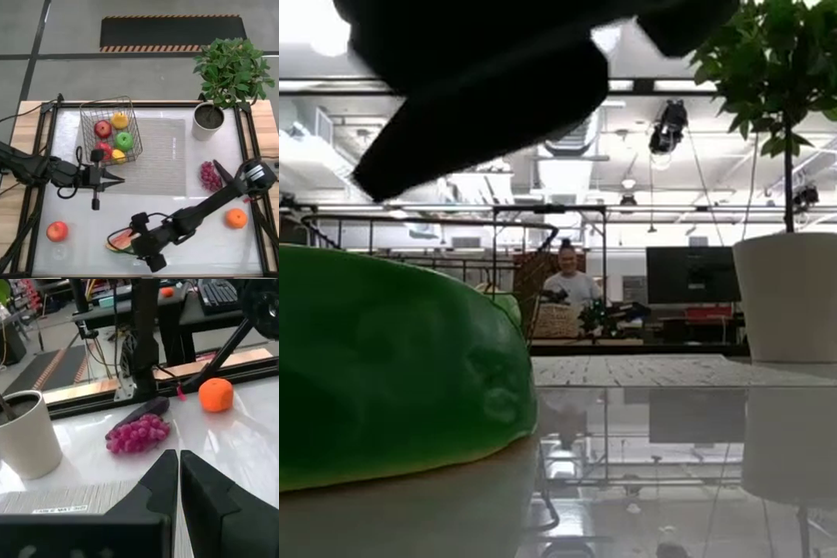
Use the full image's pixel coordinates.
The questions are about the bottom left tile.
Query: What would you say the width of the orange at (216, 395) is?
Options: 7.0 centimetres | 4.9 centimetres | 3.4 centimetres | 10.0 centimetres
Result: 7.0 centimetres
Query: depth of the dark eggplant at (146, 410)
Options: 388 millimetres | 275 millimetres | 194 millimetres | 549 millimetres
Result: 549 millimetres
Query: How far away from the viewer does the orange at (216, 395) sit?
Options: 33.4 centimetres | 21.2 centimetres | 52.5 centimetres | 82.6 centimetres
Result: 52.5 centimetres
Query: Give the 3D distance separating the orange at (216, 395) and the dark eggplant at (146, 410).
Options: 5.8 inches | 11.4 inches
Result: 5.8 inches
